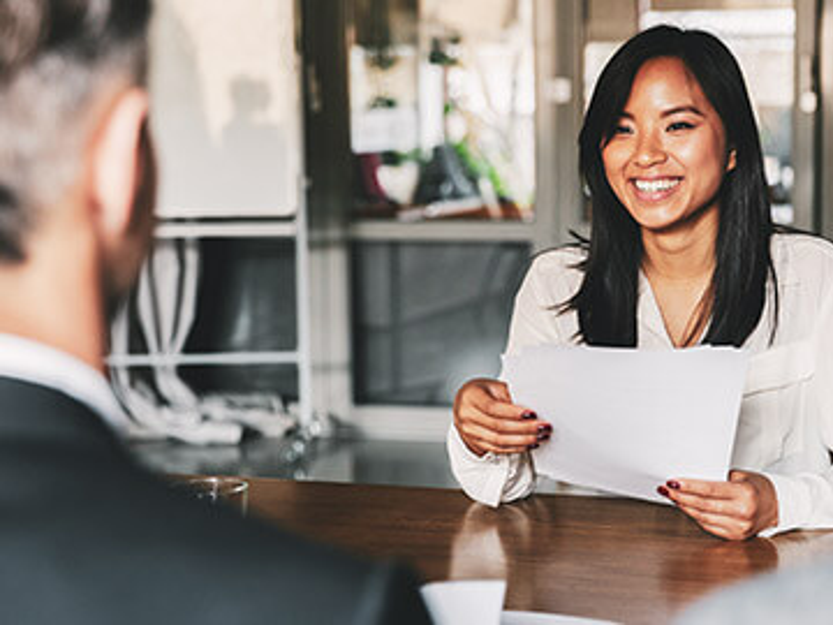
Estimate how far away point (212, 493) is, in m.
1.308
